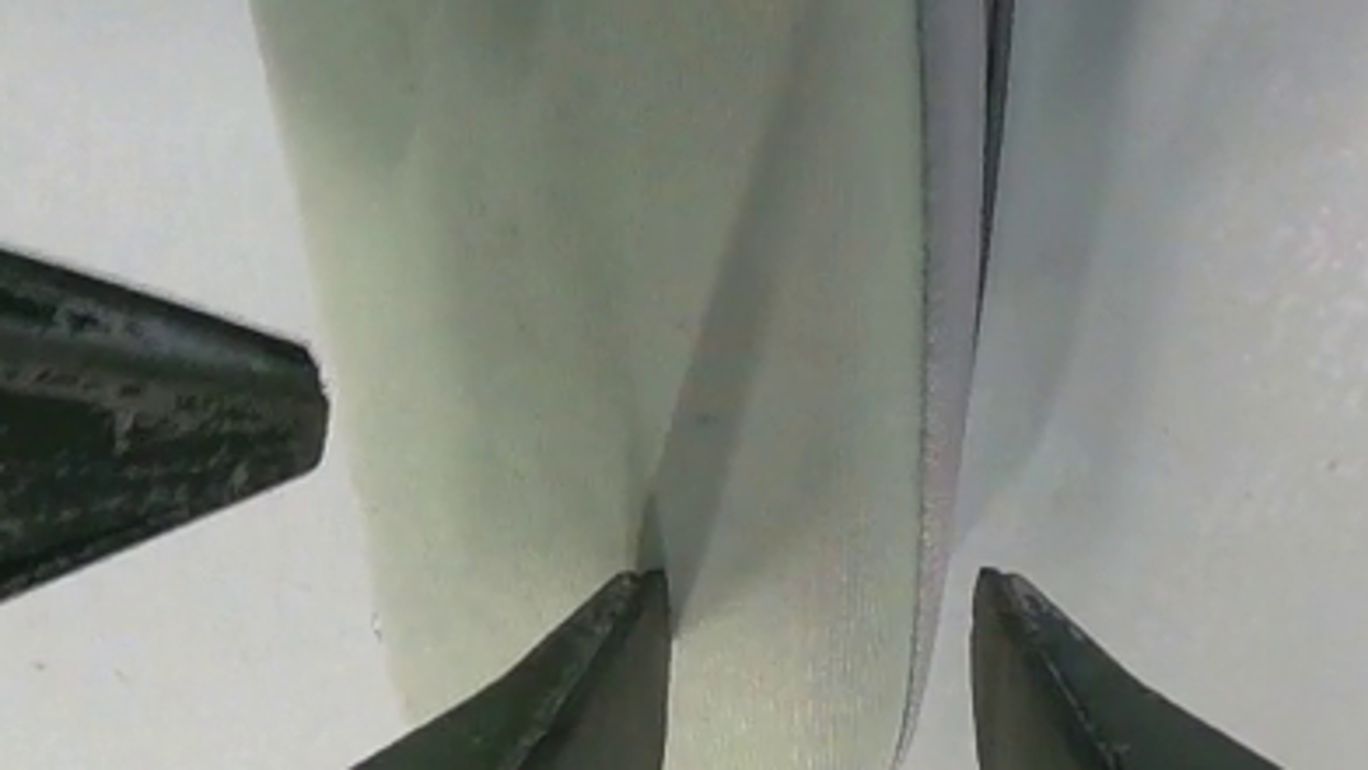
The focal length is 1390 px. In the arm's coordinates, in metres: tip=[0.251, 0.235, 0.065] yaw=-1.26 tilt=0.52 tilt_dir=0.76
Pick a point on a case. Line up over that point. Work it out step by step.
Case: pixel (568, 124)
Spot straight below the gripper: (822, 534)
Error right in the picture ≈ -0.026 m
Error up in the picture ≈ 0.046 m
Picture right, in the arm's axes = (cos(yaw), sin(yaw)) = (cos(-1.26), sin(-1.26)) = (0.306, -0.952)
Picture up, in the arm's axes = (-sin(yaw), cos(yaw)) = (0.952, 0.306)
Move = error right * picture right + error up * picture up = -0.026 * (0.306, -0.952) + 0.046 * (0.952, 0.306) = (0.036, 0.039) m
Goal = tip + move = (0.251, 0.235) + (0.036, 0.039) = (0.287, 0.274) m
Length of the move = sqrt(0.036^2 + 0.039^2) = 0.053 m
Lined up to begin with (within 0.02 m)? 0.053 >= 0.02, so no
